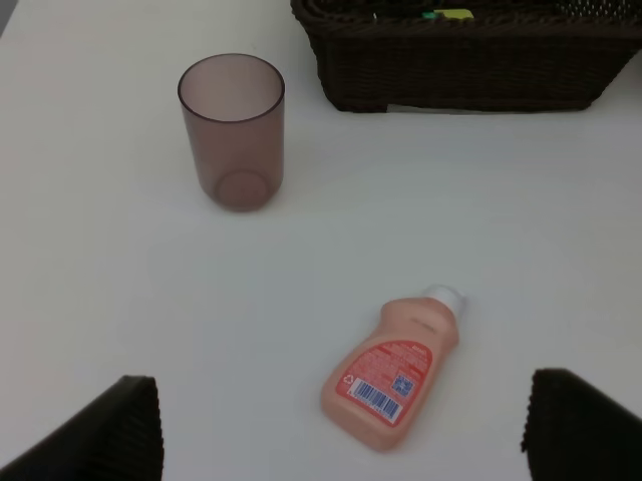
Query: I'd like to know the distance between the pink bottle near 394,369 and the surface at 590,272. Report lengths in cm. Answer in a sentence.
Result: The distance separating the pink bottle near 394,369 and the surface at 590,272 is roughly 18.3cm.
